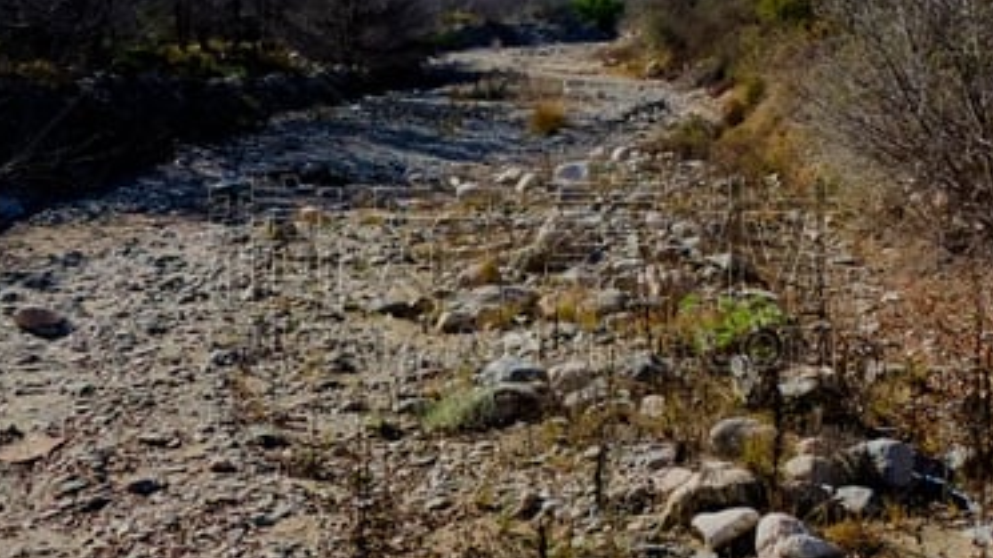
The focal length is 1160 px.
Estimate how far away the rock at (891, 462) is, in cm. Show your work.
Endpoints: (856, 464), (919, 464)
True size ≈ 26.1 cm
Apparent size = 919 − 856 = 63 px
Distance from the camera = focal length × true size / apparent size = 1160 × 26.1 / 63 = 480.6 cm
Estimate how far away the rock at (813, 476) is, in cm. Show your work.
Endpoints: (780, 478), (846, 478)
True size ≈ 27.1 cm
Apparent size = 846 − 780 = 66 px
Distance from the camera = focal length × true size / apparent size = 1160 × 27.1 / 66 = 476.3 cm
